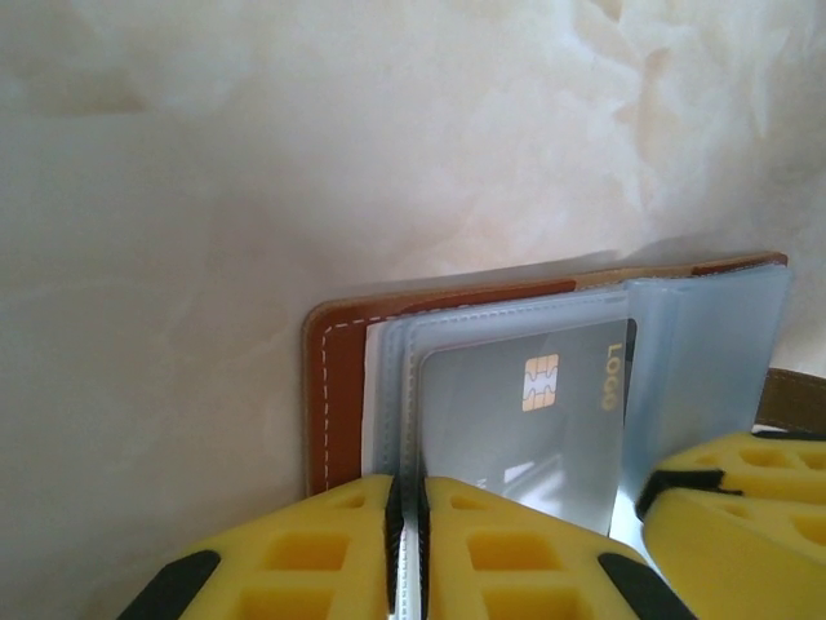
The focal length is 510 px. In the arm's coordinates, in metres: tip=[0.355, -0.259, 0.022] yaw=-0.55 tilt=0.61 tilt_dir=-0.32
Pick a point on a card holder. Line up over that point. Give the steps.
Card holder: pixel (338, 388)
Going straight down, the gripper lands at: (407, 498)
Error right in the picture ≈ -0.011 m
Error up in the picture ≈ 0.025 m
Picture right, in the arm's axes = (cos(yaw), sin(yaw)) = (cos(-0.55), sin(-0.55)) = (0.853, -0.523)
Picture up, in the arm's axes = (-sin(yaw), cos(yaw)) = (0.523, 0.853)
Move = error right × picture right + error up × picture up = -0.011 × (0.853, -0.523) + 0.025 × (0.523, 0.853) = (0.004, 0.027) m
Goal = tip + move = (0.355, -0.259) + (0.004, 0.027) = (0.359, -0.232) m
Length of the move = √(0.004² + 0.027²) = 0.027 m
Lined up before moving (within 0.02 m)? 0.027 ≥ 0.02, so no
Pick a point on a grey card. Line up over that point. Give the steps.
Grey card: pixel (516, 439)
Going straight down, the gripper lands at: (407, 498)
Error right in the picture ≈ 0.027 m
Error up in the picture ≈ 0.005 m
Picture right, in the arm's axes = (cos(yaw), sin(yaw)) = (cos(-0.55), sin(-0.55)) = (0.853, -0.523)
Picture up, in the arm's axes = (-sin(yaw), cos(yaw)) = (0.523, 0.853)
Move = error right × picture right + error up × picture up = 0.027 × (0.853, -0.523) + 0.005 × (0.523, 0.853) = (0.026, -0.010) m
Goal = tip + move = (0.355, -0.259) + (0.026, -0.010) = (0.381, -0.269) m
Length of the move = √(0.026² + (-0.010)²) = 0.028 m
Lined up before moving (within 0.02 m)? 0.028 ≥ 0.02, so no
